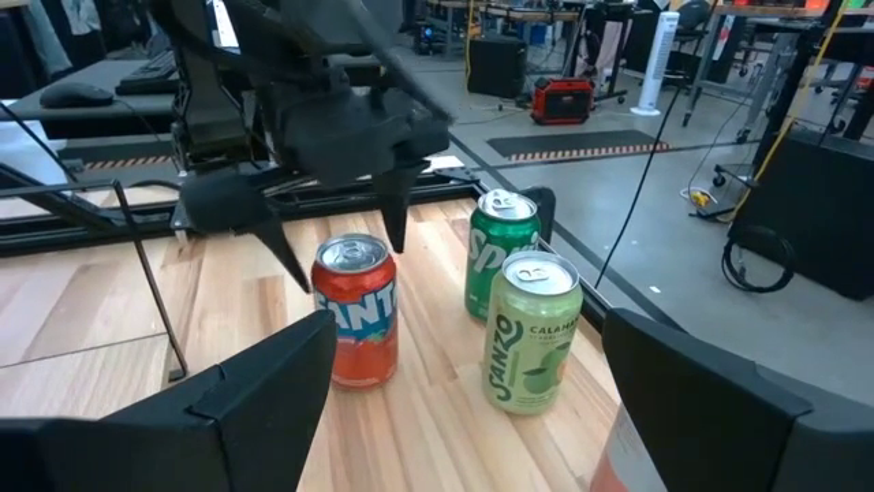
With x increasing toward the image's left edge, which of the red can @ 353,267 or the green can @ 536,287 has the smaller x?
the green can
If a vertical line is drawn on the image halfway between the red can @ 353,267 and the green can @ 536,287, is the green can @ 536,287 to its left or right?
right
